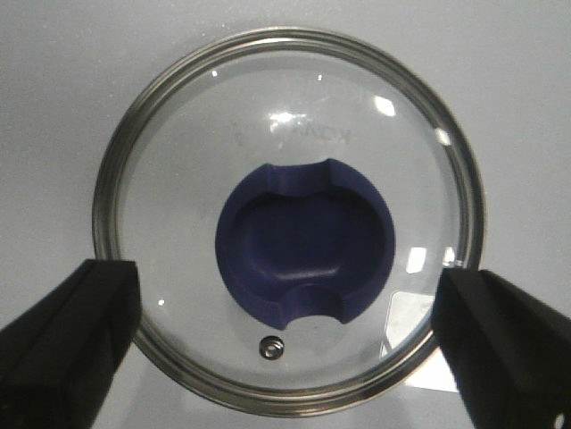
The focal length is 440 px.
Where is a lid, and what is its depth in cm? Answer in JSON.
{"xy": [288, 189], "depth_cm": 15.1}
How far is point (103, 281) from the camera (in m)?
0.093
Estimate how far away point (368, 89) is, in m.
0.202
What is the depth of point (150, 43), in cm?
19.8
